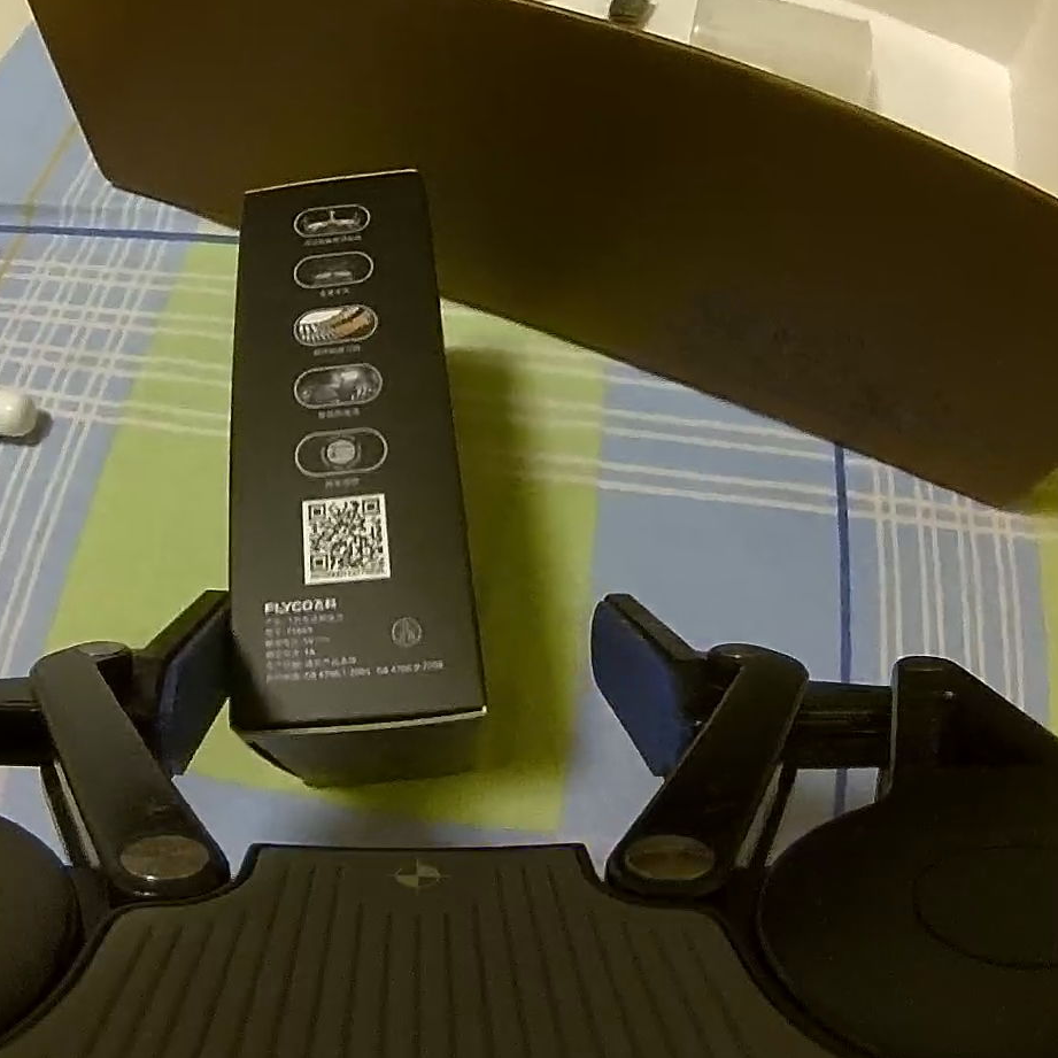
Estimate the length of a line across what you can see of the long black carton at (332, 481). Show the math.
True size: about 3.9 cm
Endpoints: (230, 492), (457, 469)
Size in pixels = sqrt((457 - 230)^2 + (492 - 469)^2) = 228 px
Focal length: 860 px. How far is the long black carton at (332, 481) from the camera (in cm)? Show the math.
Depth = focal length * true size / size in pixels = 860 * 3.9 / 228 = 14.7 cm
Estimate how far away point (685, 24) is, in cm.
33.8
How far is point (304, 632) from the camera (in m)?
0.13
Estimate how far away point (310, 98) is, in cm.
22.0
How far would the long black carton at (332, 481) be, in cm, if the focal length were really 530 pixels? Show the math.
Depth = focal length * true size / size in pixels = 530 * 3.9 / 228 = 9.1 cm
